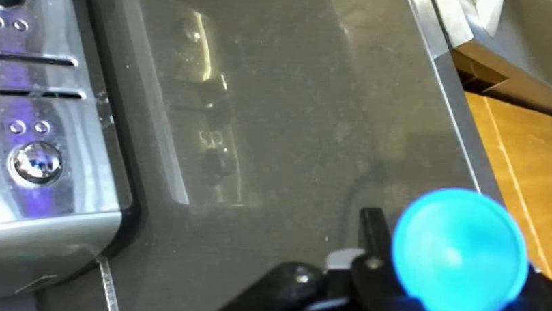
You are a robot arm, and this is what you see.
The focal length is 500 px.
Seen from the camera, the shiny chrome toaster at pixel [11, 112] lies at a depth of 44.3 cm.
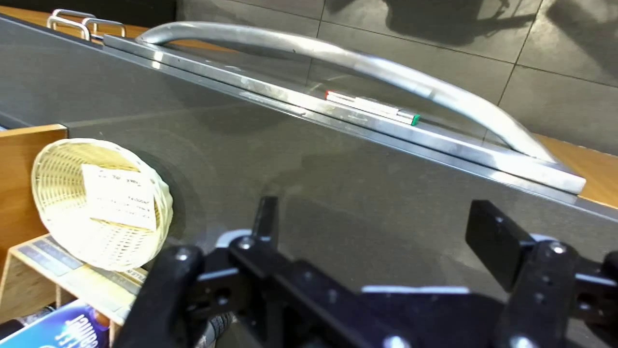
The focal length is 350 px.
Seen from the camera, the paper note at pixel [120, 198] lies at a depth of 47.0 cm.
